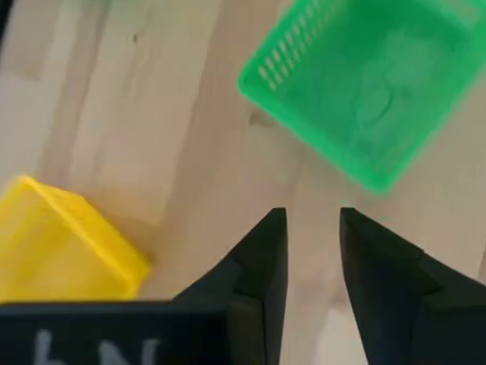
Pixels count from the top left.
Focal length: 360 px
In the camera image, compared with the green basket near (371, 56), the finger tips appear lower.
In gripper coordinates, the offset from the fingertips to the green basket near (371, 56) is 6.3 centimeters to the right, 4.1 centimeters up and 18.4 centimeters forward.
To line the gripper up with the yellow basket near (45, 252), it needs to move 19.9 centimeters to the left.
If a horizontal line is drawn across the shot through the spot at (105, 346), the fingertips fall above it.
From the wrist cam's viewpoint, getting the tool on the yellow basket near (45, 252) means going down.
